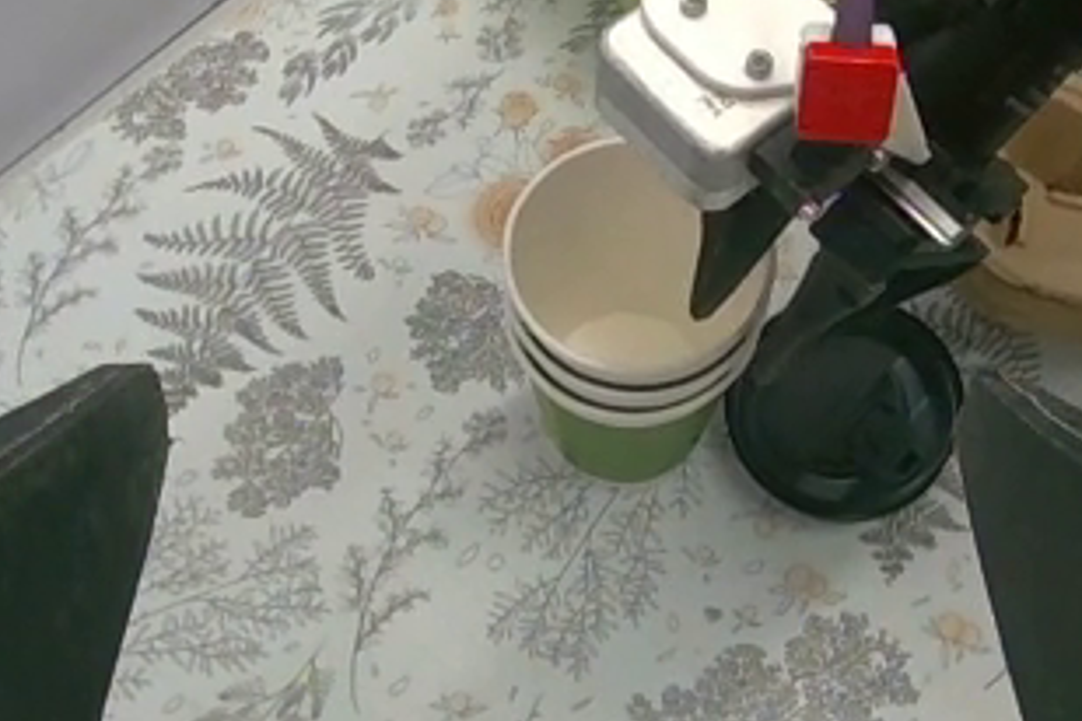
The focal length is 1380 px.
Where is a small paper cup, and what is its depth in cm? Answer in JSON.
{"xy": [597, 250], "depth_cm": 49.4}
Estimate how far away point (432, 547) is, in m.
0.545
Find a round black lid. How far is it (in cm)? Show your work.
Position in the image: (849, 435)
Edge pixels: (758, 478), (958, 370)
Apparent size = √((958 − 758)² + (478 − 370)²) = 227 px
Physical size ≈ 9.1 cm
Distance = focal length × physical size / apparent size = 1380 × 9.1 / 227 = 55.3 cm
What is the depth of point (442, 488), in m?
0.557
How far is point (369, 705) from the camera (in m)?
0.515
